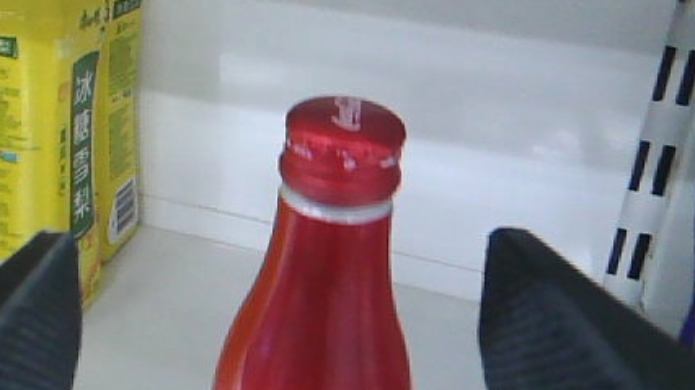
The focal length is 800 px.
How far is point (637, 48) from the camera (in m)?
0.39
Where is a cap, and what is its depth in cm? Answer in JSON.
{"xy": [341, 152], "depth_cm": 17.5}
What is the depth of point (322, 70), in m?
0.43
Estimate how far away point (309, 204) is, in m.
0.18
